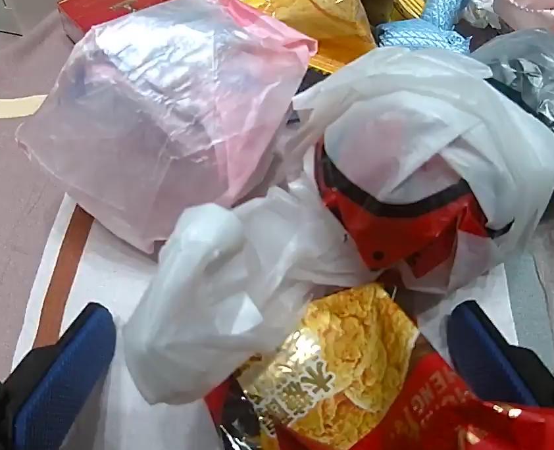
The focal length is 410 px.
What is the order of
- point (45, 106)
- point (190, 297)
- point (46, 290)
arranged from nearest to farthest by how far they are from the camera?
1. point (190, 297)
2. point (45, 106)
3. point (46, 290)

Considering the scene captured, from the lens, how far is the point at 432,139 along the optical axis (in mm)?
77

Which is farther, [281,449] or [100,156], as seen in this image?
[100,156]

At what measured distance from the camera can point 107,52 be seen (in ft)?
0.294

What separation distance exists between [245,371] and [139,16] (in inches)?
3.71

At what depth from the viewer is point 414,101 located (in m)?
0.082

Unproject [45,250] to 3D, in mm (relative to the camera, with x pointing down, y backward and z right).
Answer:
(10, -129, -84)

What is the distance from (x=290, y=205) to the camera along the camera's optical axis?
0.091 metres

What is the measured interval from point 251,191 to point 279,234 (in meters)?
0.026

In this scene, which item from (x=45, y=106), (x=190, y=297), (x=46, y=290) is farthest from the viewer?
(x=46, y=290)

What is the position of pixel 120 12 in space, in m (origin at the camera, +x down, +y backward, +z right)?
(-0.108, -0.175, -0.081)

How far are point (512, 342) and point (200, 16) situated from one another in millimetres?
136

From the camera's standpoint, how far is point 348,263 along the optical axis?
90 mm

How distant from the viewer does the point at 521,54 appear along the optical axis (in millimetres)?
109

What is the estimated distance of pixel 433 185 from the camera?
0.077m

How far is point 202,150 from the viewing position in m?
0.099

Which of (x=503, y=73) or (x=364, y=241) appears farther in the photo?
(x=503, y=73)

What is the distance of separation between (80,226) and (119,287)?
30mm

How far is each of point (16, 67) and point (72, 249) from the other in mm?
142

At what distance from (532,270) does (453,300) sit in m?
0.036

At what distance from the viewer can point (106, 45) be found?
0.089 m

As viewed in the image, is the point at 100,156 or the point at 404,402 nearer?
the point at 404,402

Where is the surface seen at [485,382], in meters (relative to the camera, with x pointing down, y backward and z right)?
(0.039, -0.083, 0.049)
